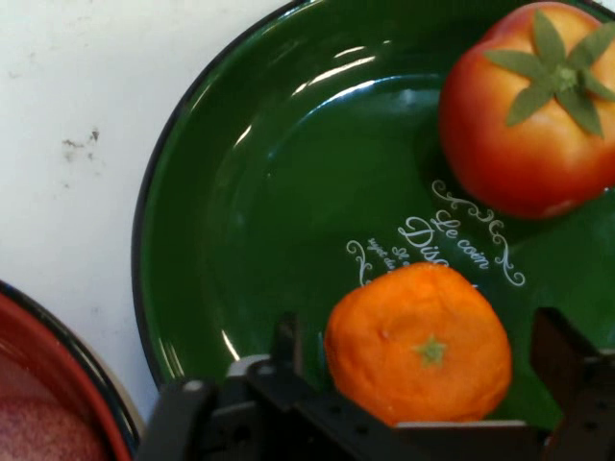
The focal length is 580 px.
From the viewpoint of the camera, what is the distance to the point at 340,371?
18.8cm

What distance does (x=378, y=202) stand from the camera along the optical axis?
0.810 ft

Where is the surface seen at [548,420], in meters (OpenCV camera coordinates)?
(0.090, 0.071, 0.219)

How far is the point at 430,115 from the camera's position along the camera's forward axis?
0.26 meters

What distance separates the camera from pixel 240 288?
0.784 ft

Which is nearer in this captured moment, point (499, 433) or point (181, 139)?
point (499, 433)

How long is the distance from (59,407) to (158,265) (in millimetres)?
60

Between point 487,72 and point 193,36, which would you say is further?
point 193,36

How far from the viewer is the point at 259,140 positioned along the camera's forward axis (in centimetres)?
25.4

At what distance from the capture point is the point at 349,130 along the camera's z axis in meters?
0.26

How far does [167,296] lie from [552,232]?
0.509ft

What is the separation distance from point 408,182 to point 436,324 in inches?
3.22

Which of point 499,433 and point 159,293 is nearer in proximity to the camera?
point 499,433

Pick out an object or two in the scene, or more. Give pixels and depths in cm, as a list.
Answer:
- orange (418, 343): 18.2 cm
- tomato (532, 115): 18.8 cm

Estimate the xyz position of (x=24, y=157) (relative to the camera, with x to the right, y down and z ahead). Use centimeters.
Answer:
(-12.9, -3.3, 26.6)

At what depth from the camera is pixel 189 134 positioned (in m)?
0.23

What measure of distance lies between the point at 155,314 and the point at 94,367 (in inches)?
1.05

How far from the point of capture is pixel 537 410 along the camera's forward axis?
8.68 inches
